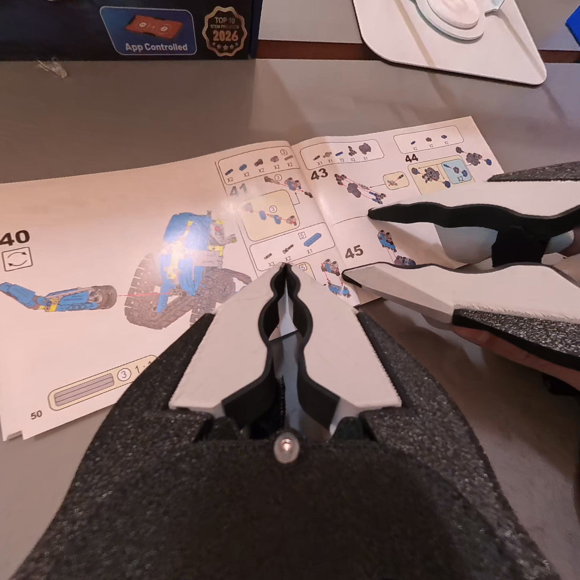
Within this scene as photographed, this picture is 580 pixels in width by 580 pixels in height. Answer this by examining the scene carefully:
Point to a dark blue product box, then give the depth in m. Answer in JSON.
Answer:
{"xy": [125, 28], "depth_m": 0.154}

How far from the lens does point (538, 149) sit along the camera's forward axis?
0.790ft

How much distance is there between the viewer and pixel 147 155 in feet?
0.516

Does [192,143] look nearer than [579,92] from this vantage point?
Yes

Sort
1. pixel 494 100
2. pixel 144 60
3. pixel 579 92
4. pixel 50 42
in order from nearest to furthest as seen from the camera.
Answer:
pixel 50 42, pixel 144 60, pixel 494 100, pixel 579 92

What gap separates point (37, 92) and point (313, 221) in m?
0.191

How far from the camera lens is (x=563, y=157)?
0.245 m

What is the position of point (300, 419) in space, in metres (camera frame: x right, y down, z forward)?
(0.006, 0.073, 0.137)

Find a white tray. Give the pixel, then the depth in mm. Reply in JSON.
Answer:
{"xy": [455, 41], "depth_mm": 253}

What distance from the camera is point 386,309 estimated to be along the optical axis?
6.49 inches

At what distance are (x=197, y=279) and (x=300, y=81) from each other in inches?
7.34

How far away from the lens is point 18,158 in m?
0.141

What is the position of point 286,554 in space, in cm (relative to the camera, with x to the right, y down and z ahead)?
(-0.1, 4.2, 3.8)

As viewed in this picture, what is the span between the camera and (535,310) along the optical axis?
0.096 metres

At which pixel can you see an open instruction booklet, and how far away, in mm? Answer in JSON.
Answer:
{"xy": [156, 220], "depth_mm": 147}

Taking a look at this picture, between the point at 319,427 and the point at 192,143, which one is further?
the point at 192,143

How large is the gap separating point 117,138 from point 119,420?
0.574ft

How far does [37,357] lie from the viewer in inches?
4.67

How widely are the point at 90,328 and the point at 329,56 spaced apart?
28.0 cm

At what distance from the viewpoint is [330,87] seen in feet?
0.675
